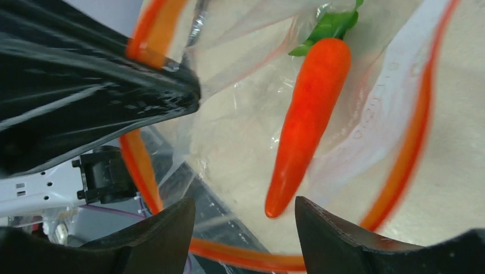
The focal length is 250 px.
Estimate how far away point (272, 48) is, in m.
0.343
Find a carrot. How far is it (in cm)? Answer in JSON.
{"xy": [325, 67], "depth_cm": 23.1}
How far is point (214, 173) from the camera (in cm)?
41.7
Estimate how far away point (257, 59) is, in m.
0.358
